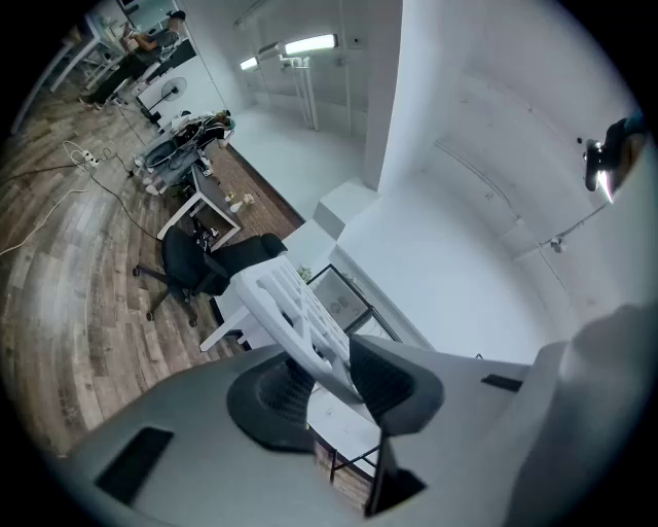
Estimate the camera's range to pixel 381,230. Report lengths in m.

Estimated at 1.483 meters.

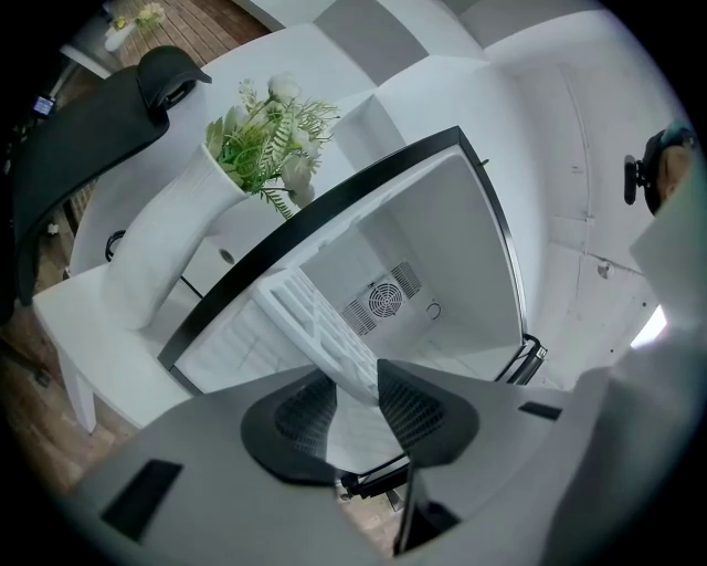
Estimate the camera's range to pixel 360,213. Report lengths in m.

Estimated at 0.144 meters.

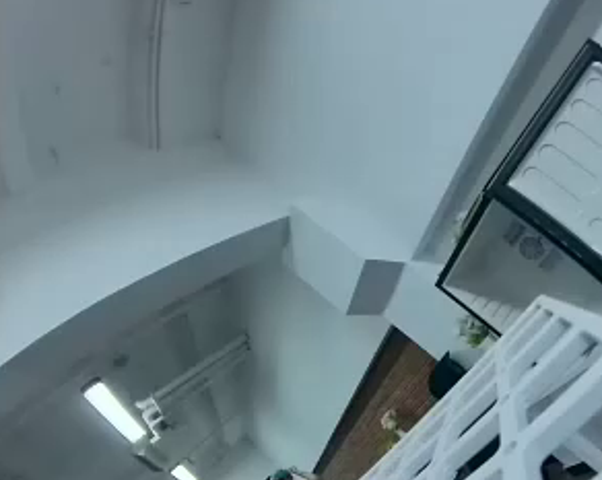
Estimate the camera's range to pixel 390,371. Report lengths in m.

Estimated at 1.998 meters.

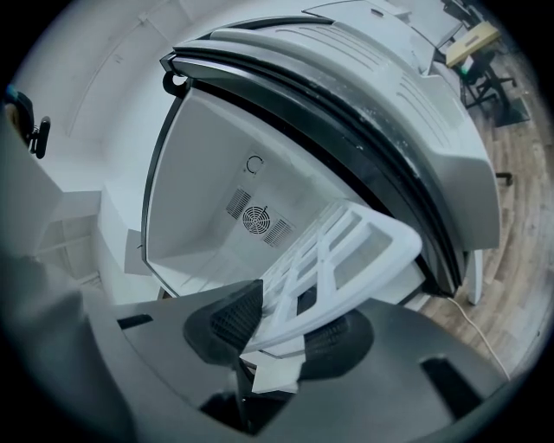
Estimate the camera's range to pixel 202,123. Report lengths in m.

Estimated at 0.153 meters.

